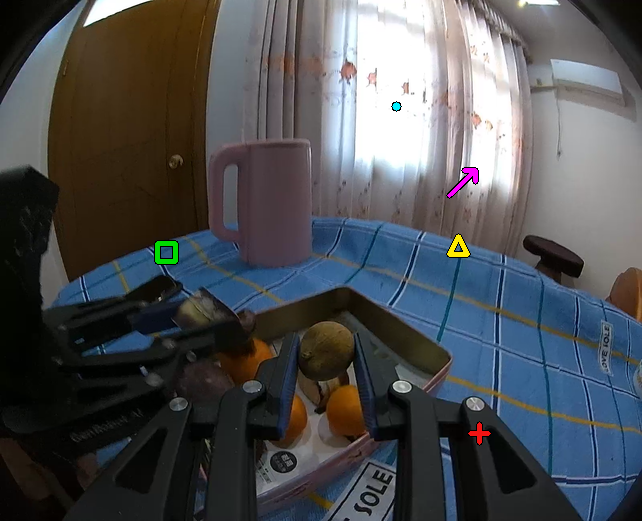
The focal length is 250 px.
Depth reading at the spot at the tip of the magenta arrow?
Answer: 133.1 centimeters from the camera.
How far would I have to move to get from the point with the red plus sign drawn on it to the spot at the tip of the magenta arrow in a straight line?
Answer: approx 178.9 centimeters
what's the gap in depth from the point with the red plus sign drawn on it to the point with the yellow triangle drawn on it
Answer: By about 32.4 centimeters.
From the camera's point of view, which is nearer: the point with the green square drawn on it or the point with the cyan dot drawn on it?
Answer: The point with the green square drawn on it is closer.
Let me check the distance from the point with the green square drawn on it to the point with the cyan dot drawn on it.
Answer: About 119.4 centimeters.
